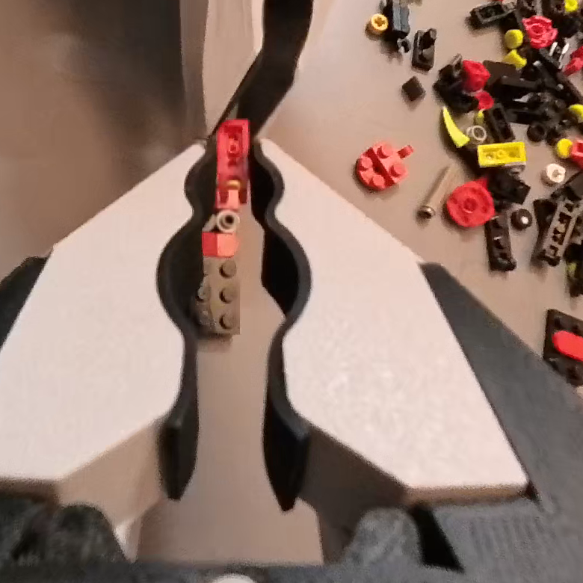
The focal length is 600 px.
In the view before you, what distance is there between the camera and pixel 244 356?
19.7cm

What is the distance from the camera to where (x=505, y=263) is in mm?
232

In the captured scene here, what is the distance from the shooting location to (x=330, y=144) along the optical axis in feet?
0.724

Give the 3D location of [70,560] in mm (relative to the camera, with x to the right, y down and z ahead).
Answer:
(-21, 24, 60)

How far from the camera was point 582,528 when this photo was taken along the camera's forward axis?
6.7 cm

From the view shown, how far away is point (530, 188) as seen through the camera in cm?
23.9

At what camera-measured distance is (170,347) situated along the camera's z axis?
8.0 centimetres

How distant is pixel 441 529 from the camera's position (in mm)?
66

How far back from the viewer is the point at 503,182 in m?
0.233

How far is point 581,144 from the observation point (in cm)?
25.5
